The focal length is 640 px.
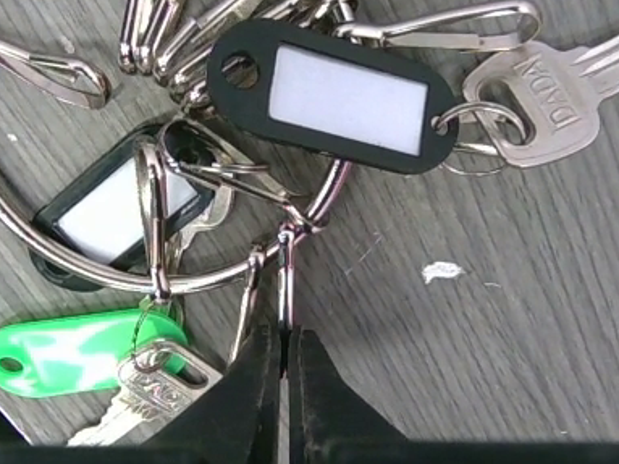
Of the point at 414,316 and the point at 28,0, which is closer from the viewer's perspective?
the point at 28,0

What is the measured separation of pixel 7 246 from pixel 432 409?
11.1 cm

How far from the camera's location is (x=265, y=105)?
0.110 metres

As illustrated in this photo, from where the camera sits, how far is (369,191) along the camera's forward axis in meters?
0.140

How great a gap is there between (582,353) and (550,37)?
0.256ft

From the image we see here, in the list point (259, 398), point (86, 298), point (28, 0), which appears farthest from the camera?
point (86, 298)

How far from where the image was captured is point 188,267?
144 mm

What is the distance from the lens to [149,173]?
12.8 cm

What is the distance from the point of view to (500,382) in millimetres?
161

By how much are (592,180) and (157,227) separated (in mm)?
95

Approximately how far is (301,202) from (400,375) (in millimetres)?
55

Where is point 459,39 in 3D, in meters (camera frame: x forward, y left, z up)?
(0.123, -0.028, 0.036)

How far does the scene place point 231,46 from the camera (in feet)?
0.357

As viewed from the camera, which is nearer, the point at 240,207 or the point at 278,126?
the point at 278,126

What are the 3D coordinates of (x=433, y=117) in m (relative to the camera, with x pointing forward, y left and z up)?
(0.114, -0.022, 0.020)

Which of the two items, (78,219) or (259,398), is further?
(78,219)

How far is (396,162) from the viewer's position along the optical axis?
0.373 feet

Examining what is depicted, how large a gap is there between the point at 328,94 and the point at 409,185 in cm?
3.6

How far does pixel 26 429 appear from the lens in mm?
161

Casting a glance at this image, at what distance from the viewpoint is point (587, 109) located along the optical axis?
4.77 inches

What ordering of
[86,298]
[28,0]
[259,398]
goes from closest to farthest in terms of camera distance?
[259,398], [28,0], [86,298]

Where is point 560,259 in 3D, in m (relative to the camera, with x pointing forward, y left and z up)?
(0.148, -0.058, -0.006)
